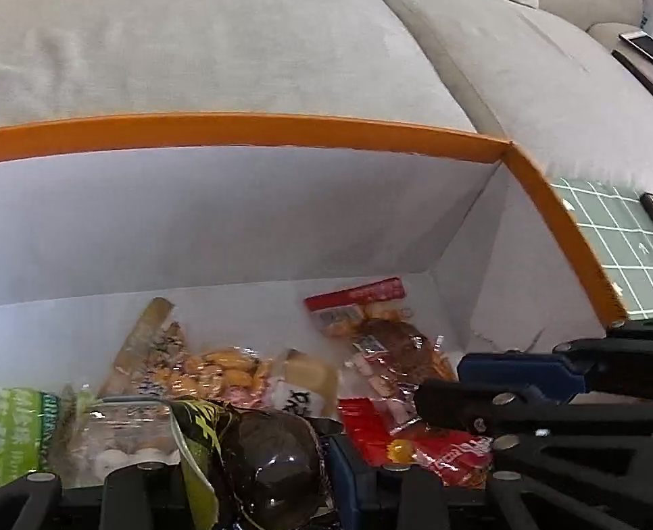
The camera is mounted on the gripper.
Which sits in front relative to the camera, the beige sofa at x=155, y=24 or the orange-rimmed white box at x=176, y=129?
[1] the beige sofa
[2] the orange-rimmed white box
2
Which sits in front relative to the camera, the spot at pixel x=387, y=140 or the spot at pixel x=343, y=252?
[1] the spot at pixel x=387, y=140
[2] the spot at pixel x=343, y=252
1
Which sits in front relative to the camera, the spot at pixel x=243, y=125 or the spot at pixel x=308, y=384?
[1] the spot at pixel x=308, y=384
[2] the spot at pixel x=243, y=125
2
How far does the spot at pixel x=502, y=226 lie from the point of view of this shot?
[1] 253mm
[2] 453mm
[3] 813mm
1
